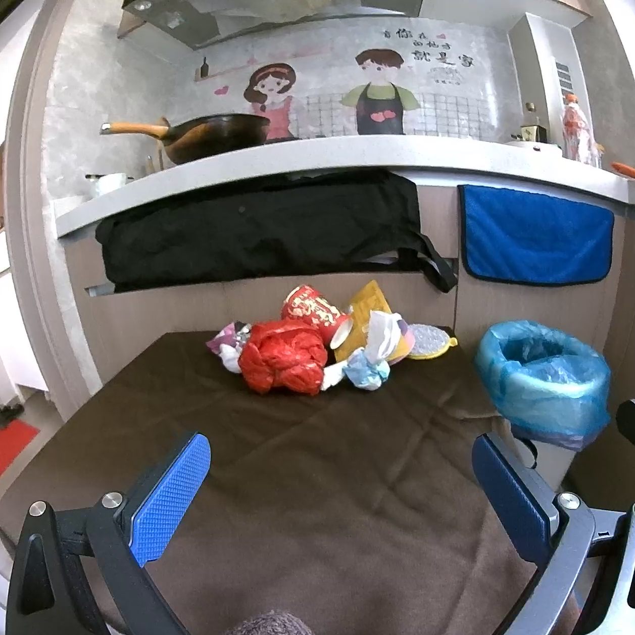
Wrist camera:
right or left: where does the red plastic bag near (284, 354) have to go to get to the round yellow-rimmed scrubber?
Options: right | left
right
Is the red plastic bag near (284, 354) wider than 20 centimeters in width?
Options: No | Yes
No
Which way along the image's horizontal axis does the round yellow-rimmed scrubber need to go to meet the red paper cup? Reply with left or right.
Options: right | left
left
